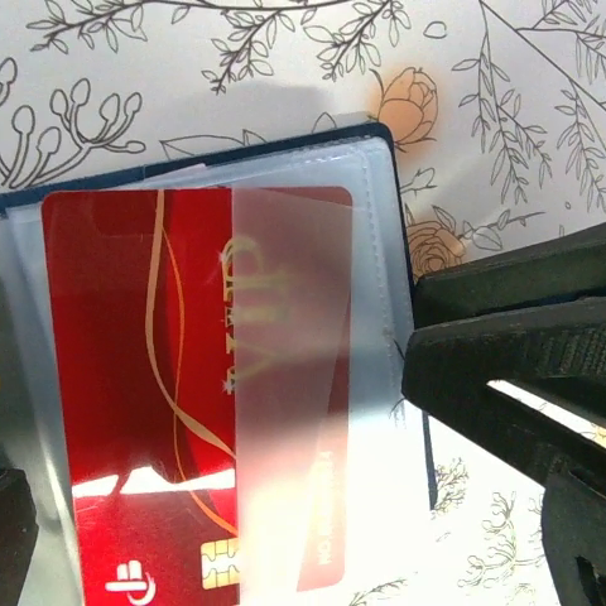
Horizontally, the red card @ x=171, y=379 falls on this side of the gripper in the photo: left
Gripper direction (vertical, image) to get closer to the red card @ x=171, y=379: up.
